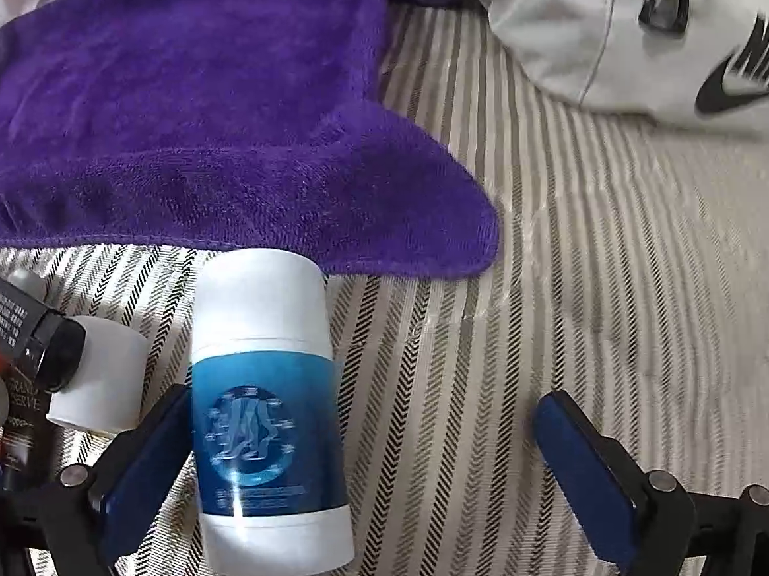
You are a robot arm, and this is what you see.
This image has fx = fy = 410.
With the gripper fingers opening to 6.5 centimetres, is the white cap at pixel [256, 299] narrow enough to fit between them? (yes/no)

Yes

Tell me whether the white cap at pixel [256, 299] has to head closer to the camera or farther from the camera to reach the purple towel at pixel [197, 102].

Farther

is the white cap at pixel [256, 299] down or up from the purple towel at pixel [197, 102] in the photo? one word answer

Down

